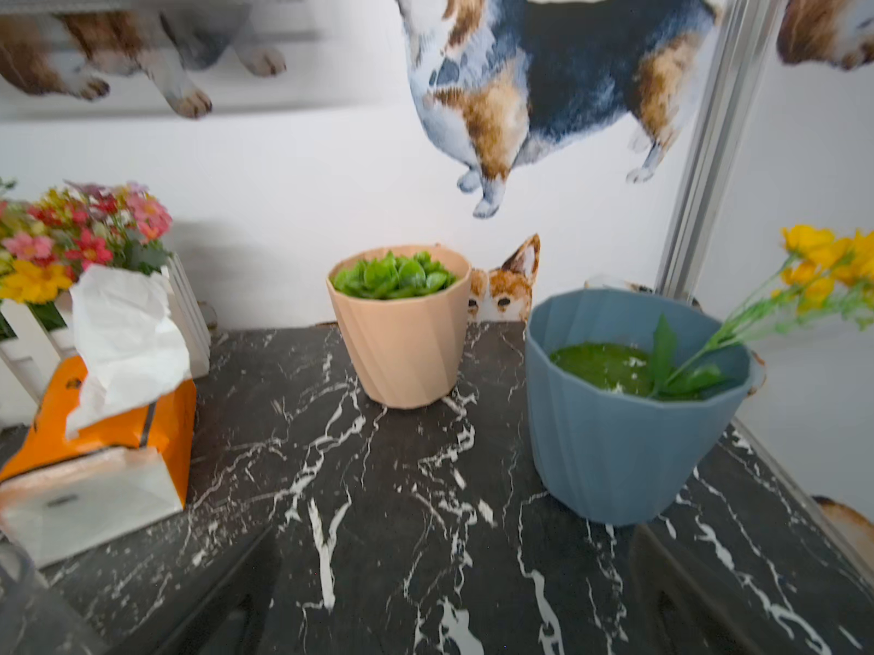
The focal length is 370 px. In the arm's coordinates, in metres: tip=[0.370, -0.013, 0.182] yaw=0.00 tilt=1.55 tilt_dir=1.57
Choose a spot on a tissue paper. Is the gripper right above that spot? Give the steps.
Tissue paper: pixel (130, 346)
Spot straight below the gripper: below the image
Error right in the image ≈ -0.251 m
Error up in the image ≈ 0.178 m
Image right, in the arm's axes = (cos(yaw), sin(yaw)) = (cos(0.00), sin(0.00)) = (1.000, 0.000)
Image up, in the arm's axes = (-sin(yaw), cos(yaw)) = (0.000, 1.000)
Move = error right · image right + error up · image up = -0.251 · (1.000, 0.000) + 0.178 · (0.000, 1.000) = (-0.251, 0.178) m
Target = tip + move = (0.370, -0.013) + (-0.251, 0.178) = (0.119, 0.165) m
Distance to move = √((-0.251)² + 0.178²) = 0.308 m
Lined up (within 0.02 m)? 0.308 ≥ 0.02, so no
